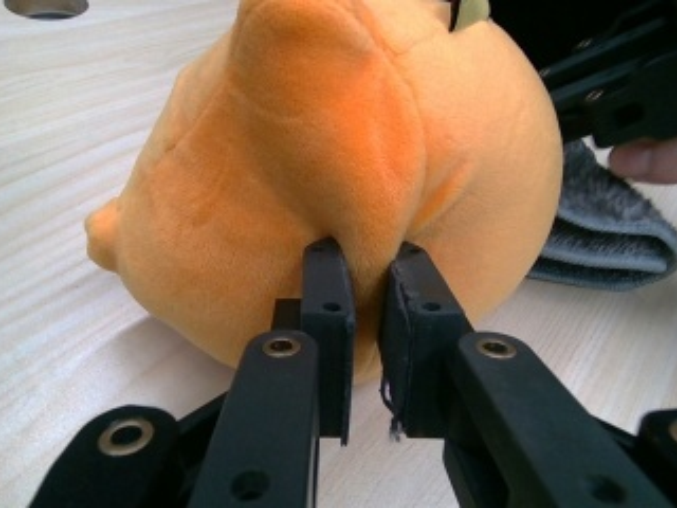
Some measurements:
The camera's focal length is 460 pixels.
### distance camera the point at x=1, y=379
about 0.142 m

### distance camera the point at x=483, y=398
about 0.063 m

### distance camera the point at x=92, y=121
about 0.230 m

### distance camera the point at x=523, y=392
about 0.062 m

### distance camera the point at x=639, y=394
about 0.194 m

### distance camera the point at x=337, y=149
about 0.089 m

